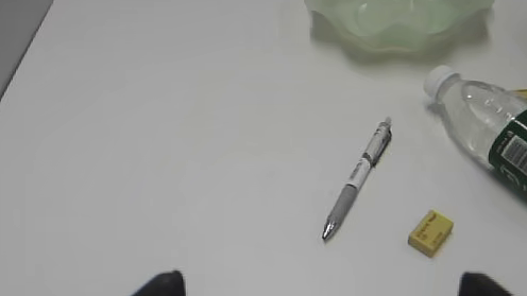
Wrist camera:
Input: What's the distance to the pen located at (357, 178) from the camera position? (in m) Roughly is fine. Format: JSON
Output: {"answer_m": 0.44}
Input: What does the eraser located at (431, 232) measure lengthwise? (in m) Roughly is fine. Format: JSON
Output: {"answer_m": 0.04}
